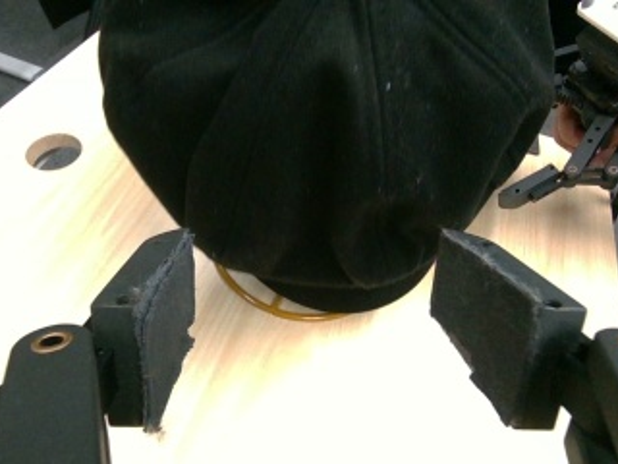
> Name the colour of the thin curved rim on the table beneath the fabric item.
Golden brown
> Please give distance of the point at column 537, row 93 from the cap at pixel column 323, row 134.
0.088 m.
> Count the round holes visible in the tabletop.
One
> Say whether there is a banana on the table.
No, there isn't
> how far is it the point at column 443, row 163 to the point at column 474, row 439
0.212 m.
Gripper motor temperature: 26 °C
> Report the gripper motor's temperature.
The gripper motor's temperature is 26 °C.
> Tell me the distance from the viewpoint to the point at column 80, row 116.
0.412 m.
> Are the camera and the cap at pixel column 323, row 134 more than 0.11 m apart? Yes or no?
Yes.
